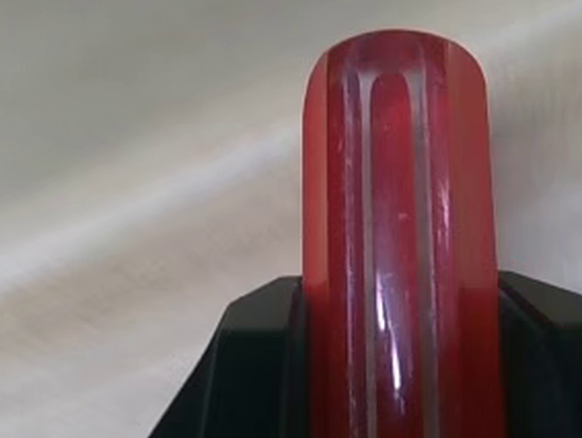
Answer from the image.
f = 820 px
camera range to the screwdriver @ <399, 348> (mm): 83
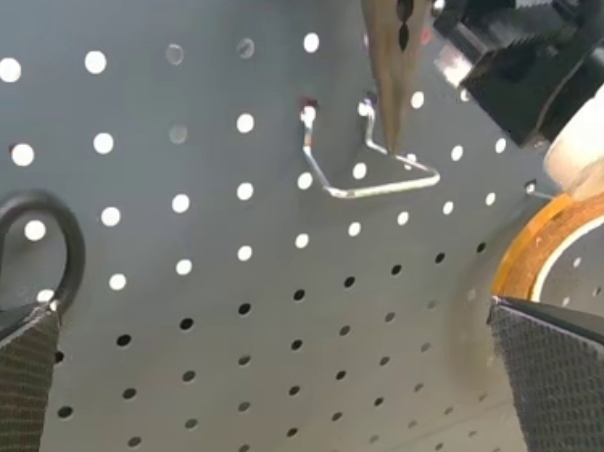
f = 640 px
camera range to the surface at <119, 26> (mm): 172
